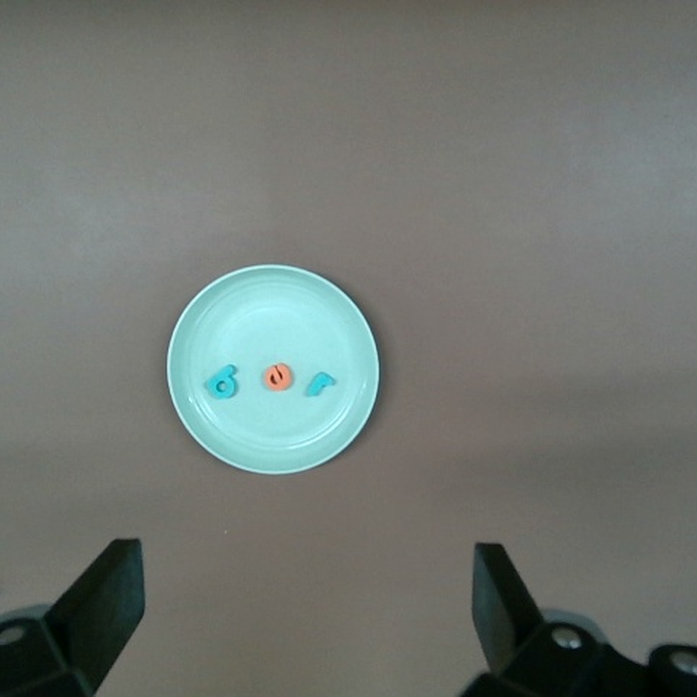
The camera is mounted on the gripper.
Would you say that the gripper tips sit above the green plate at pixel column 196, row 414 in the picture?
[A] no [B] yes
[A]
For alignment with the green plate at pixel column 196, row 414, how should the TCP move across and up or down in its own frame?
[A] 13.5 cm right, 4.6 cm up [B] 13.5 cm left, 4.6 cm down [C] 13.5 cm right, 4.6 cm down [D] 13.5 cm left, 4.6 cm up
[B]
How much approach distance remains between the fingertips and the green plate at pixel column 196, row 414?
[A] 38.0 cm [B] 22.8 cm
[A]
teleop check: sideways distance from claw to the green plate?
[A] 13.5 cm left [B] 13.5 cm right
[A]
